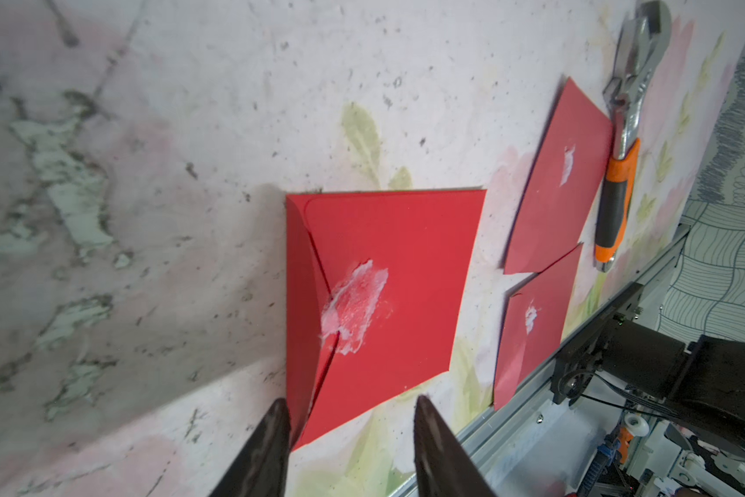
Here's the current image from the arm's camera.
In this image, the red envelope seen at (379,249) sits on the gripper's right.
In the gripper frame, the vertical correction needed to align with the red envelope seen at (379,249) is 30 mm up.
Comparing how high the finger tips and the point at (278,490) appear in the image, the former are higher.
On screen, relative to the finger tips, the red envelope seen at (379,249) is higher.
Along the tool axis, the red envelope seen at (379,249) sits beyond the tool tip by 52 mm.
